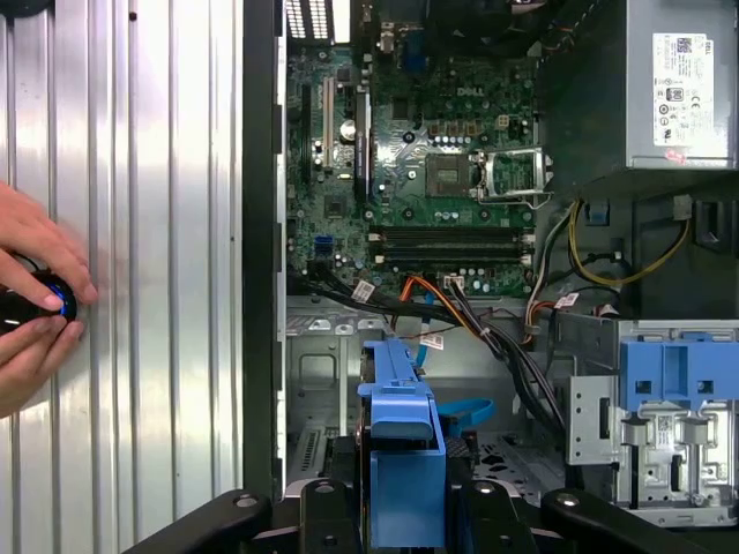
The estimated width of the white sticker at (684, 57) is 4 centimetres.
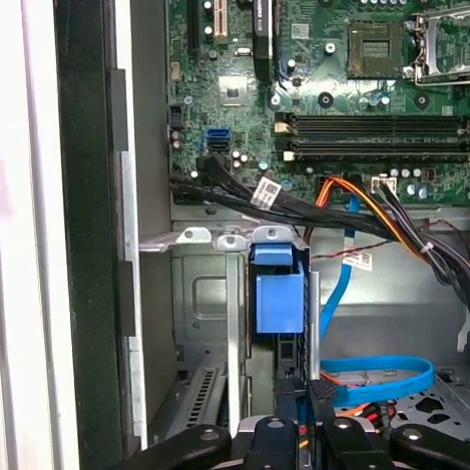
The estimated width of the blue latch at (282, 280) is 2 centimetres.
